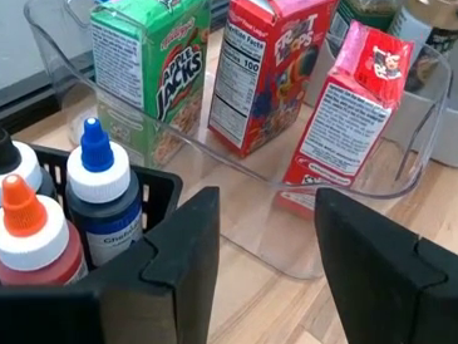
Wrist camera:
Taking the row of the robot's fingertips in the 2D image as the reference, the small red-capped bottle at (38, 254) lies below it.
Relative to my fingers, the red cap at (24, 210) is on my left.
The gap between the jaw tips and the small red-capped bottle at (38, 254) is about 99 millimeters.
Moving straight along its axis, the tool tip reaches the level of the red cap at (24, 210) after 34 millimeters.
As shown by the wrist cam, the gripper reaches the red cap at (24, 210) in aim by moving down.
